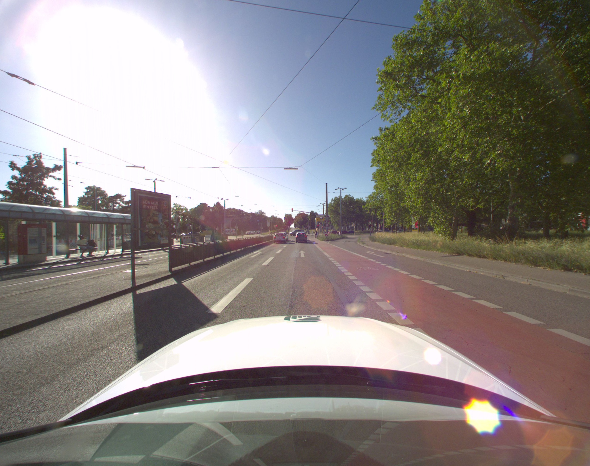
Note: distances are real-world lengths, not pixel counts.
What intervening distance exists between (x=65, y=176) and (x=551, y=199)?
44956 mm

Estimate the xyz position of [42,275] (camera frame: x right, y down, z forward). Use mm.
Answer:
(-9661, 1637, 8307)

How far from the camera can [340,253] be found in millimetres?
15810

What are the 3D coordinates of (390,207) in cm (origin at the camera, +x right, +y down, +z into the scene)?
(1451, -371, 3495)

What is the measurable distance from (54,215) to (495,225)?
25736 mm

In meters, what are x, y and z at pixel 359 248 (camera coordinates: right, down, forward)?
(5.76, 1.59, 20.88)

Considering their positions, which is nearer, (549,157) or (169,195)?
(169,195)

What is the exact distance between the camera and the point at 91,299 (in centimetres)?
495

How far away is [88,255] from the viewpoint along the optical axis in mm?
14926

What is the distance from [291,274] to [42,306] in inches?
243

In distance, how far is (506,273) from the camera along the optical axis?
7488mm

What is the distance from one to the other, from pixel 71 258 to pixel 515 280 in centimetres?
2136

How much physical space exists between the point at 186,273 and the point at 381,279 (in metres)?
7.11

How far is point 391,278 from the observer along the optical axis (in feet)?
23.6

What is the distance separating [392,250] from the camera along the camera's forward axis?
16861 mm

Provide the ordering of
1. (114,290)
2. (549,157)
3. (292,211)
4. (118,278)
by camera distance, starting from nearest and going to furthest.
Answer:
(114,290) → (118,278) → (549,157) → (292,211)

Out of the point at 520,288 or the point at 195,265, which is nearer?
the point at 520,288

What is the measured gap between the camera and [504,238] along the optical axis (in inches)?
519

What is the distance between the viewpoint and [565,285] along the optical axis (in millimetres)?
5800

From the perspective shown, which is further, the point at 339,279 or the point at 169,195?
the point at 169,195

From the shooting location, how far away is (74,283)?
6.41 m

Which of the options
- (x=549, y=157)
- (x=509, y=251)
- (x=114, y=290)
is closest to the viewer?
(x=114, y=290)

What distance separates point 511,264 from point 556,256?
1.59 meters
